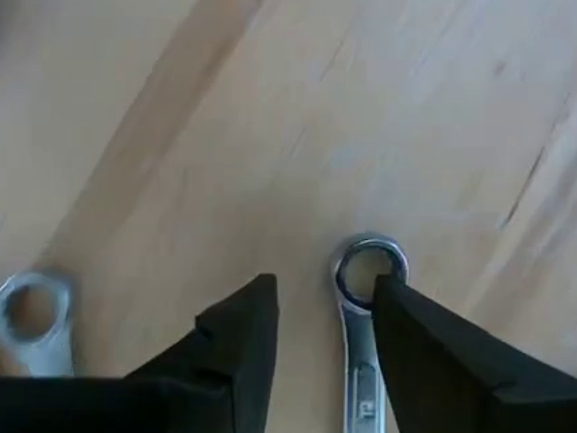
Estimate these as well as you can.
Input: Is pixel (466, 202) farther from the camera than pixel (247, 379), or is it the other way around? Reply in plain English.
Output: I'd go with pixel (466, 202).
Input: What depth would a depth sensor at the camera report for pixel (177, 333)? A rough figure will do. Reply in plain English.
Output: It's 11 centimeters away.
Input: Please verify whether the lens is less than 21 centimeters from pixel (132, 114). True or false?
Output: True
Input: How far does the camera sit from pixel (304, 160)? A rough figure will do. Reply in plain English.
Output: It's about 12 centimeters away.
Input: So how far away from us is pixel (403, 205) in this picture? A rough figure will do. Reply in plain English.
Output: 12 centimeters.
